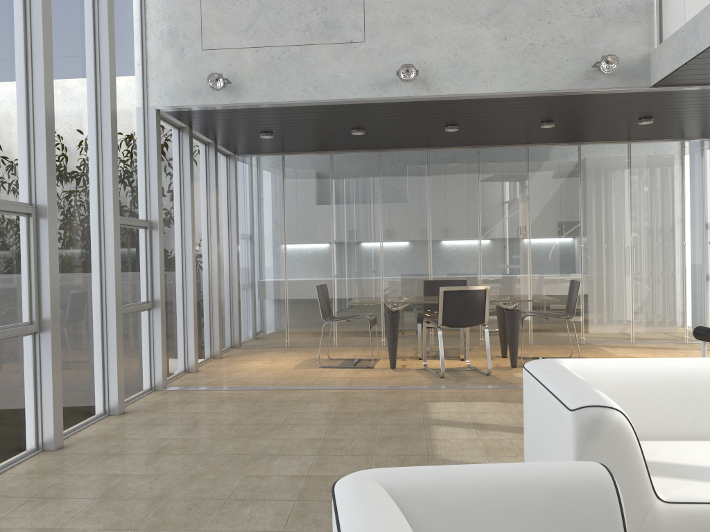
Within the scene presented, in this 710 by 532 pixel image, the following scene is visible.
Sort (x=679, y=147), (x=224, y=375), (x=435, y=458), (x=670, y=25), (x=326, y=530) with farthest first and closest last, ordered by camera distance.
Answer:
(x=679, y=147)
(x=224, y=375)
(x=670, y=25)
(x=435, y=458)
(x=326, y=530)

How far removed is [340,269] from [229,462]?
4933mm

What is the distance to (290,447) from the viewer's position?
13.1ft

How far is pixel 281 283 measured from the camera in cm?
853

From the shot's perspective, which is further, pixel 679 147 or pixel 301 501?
pixel 679 147

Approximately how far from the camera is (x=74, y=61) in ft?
15.1

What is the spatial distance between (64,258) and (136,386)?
1625 mm

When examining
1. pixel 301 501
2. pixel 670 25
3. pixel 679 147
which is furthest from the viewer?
pixel 679 147

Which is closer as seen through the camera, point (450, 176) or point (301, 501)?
point (301, 501)

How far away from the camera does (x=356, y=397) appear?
5.41m

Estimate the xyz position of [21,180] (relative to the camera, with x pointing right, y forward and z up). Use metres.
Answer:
(-2.14, 3.94, 0.55)

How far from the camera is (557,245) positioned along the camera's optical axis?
8.25m

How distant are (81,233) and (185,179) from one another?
2.22 m

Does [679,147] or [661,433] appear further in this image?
[679,147]

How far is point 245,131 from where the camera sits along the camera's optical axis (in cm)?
699

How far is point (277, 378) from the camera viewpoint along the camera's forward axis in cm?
634

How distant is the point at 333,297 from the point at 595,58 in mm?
4517

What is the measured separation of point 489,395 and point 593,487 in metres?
4.01

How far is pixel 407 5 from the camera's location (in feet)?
18.5

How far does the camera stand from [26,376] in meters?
3.94

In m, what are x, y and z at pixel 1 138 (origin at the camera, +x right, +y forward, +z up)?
(-2.16, 3.75, 0.78)

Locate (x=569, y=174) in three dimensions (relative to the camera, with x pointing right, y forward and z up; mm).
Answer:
(2865, 8209, 1227)

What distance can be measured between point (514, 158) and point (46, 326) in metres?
6.24
